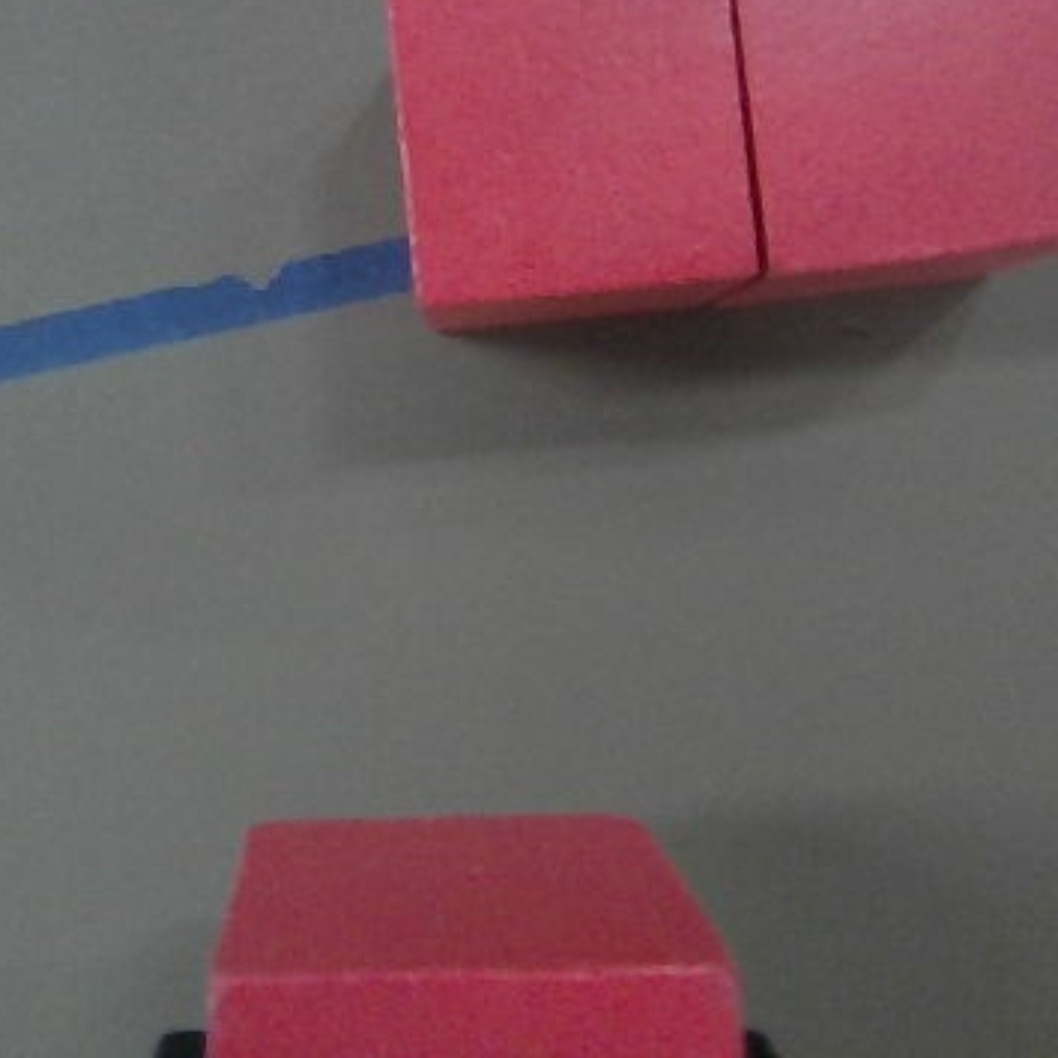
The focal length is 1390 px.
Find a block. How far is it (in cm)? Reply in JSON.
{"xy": [539, 936], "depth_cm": 14.2}
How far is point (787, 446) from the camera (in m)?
0.242
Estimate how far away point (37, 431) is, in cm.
24.9
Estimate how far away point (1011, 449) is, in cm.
23.9
